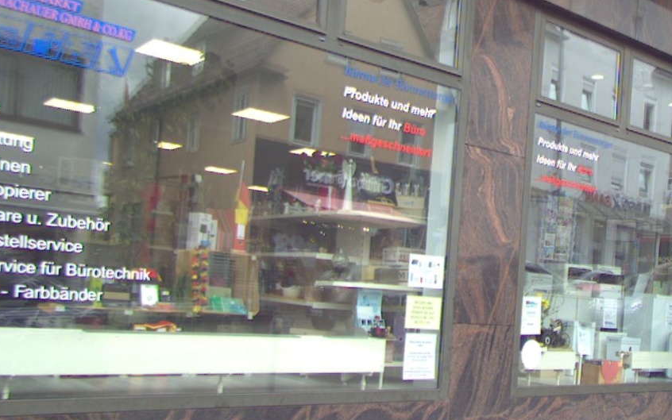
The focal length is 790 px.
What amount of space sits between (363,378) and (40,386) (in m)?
2.12

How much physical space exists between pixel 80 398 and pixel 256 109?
21.5ft

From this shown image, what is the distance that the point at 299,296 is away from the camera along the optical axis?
617 centimetres

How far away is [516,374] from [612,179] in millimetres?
5105

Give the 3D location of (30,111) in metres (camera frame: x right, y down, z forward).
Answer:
(-4.30, -1.32, 12.22)

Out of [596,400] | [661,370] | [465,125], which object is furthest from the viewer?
[661,370]

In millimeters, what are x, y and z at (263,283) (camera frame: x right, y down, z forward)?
(-598, 611, 6869)

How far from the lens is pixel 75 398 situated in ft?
13.3

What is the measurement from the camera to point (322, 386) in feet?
17.1

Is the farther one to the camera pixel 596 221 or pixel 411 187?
pixel 596 221

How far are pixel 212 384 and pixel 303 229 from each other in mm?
2345

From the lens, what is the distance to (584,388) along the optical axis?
6.03m

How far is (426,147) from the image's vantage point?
5.26 metres

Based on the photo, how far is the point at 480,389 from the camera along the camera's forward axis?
539cm

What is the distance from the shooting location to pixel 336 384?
17.4 ft

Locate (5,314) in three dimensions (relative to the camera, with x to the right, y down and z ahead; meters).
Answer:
(-1.53, 0.49, 3.95)

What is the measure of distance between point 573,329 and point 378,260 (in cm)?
239

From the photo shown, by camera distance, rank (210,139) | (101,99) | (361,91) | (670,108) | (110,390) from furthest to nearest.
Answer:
(210,139)
(670,108)
(101,99)
(361,91)
(110,390)

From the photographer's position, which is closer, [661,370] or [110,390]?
[110,390]

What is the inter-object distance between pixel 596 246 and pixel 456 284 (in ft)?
20.7

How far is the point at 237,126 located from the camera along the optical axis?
11.9m

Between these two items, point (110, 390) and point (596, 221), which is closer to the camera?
point (110, 390)

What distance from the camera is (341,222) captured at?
20.8ft
